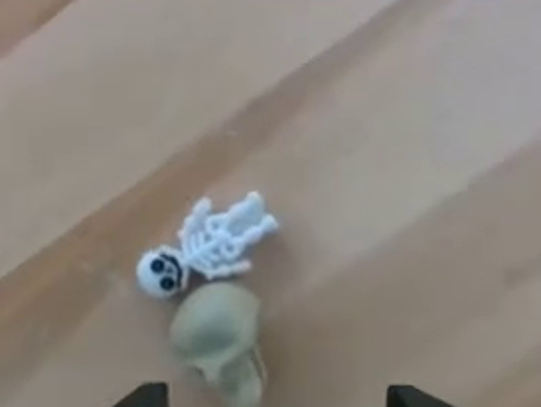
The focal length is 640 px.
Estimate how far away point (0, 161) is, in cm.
15.8
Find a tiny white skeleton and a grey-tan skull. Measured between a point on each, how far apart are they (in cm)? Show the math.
Tiny white skeleton: pixel (218, 236), depth ≈ 15.0 cm
Grey-tan skull: pixel (218, 315), depth ≈ 14.9 cm
Offset in the image plane ≈ 1.8 cm
Depth offset = 15.0 − 14.9 = 0.1 cm
Straight-line distance = √(offset in the image plane² + depth offset²) = √(1.8² + 0.1²) = 1.8 cm
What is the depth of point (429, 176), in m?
0.156
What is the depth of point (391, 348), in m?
0.162
